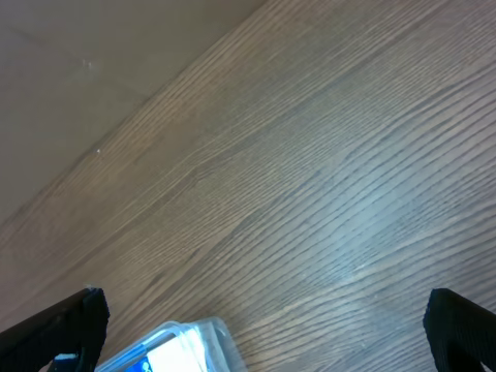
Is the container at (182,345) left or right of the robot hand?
Left, that's it.
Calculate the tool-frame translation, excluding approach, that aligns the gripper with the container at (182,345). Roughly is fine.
Move 9 centimeters left and 26 centimeters down.
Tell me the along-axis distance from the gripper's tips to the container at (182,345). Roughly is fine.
21 centimeters or so.
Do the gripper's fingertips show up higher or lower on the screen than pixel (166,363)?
In the photo, the gripper's fingertips appear higher than pixel (166,363).
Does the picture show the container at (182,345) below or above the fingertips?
The container at (182,345) appears below the fingertips in the picture.
